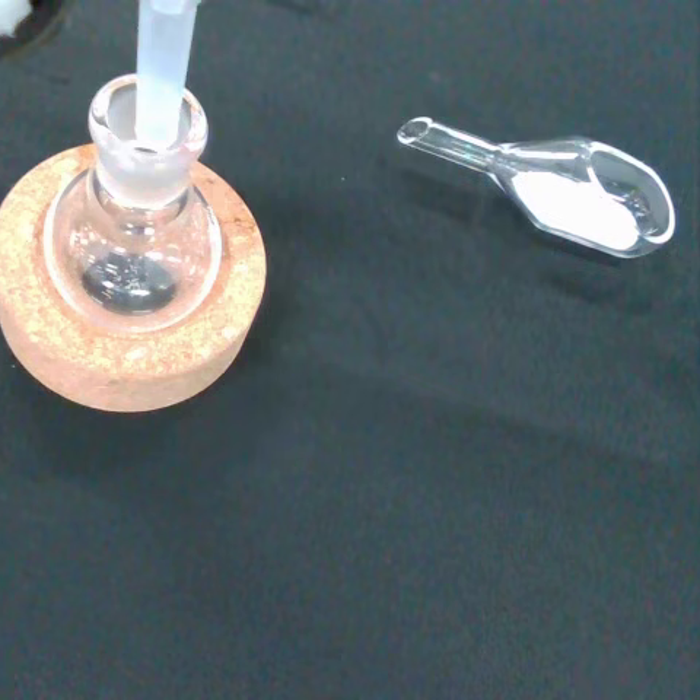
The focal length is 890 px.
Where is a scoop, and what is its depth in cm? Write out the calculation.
Location: (581, 190)
Endpoints: (404, 125), (674, 224)
Size in pixels = √((674 - 404)² + (224 - 125)²) = 288 px
Physical size ≈ 10.7 cm
Depth = focal length · physical size / size in pixels = 890 · 10.7 / 288 = 33.1 cm
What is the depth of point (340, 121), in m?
0.336
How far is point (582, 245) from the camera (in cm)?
33.9
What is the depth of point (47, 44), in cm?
31.7
